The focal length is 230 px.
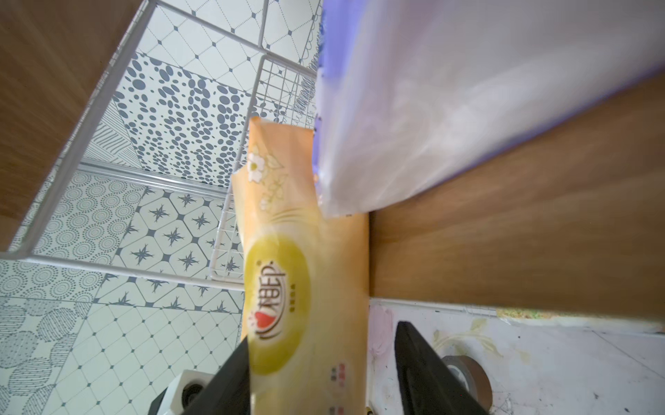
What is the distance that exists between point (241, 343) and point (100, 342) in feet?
2.322

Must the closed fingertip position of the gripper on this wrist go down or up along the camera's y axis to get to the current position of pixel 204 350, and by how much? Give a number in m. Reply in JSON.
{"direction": "down", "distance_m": 0.301}

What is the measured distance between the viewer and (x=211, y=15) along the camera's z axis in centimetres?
35.2

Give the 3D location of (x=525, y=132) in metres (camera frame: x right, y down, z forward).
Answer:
(0.040, -0.013, 0.047)

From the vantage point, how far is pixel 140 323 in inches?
22.34

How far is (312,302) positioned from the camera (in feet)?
0.245

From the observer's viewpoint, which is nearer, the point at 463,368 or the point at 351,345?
the point at 351,345

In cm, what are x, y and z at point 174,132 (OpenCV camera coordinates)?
(-37.4, -15.9, 56.3)

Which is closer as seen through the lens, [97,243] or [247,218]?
[247,218]

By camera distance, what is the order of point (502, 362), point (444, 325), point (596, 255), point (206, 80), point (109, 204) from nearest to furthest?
point (596, 255), point (502, 362), point (444, 325), point (206, 80), point (109, 204)

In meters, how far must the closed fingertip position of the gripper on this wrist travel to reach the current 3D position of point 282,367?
0.029

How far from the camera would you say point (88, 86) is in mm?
144

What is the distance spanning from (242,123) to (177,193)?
14.52 inches

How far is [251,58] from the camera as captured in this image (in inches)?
16.02

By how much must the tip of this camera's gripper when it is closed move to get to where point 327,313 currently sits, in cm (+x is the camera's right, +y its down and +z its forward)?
(-0.1, -1.7, -1.9)

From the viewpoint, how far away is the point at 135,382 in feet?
1.715

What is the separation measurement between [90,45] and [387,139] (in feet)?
0.640

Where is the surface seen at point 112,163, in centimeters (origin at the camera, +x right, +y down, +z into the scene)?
(-62.2, -10.6, 66.6)

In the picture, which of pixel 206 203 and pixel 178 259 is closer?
pixel 178 259

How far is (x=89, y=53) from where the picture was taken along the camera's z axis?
140 mm

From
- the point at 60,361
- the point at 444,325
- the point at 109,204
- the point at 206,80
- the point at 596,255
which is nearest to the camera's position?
the point at 596,255

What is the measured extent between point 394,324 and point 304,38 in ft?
1.619

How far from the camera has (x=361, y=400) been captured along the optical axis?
0.265 ft

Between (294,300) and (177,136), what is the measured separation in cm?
64.6

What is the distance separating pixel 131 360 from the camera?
0.534m

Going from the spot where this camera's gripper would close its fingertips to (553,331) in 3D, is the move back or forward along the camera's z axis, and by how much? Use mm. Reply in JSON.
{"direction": "forward", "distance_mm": 134}

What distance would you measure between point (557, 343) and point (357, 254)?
27.7 centimetres
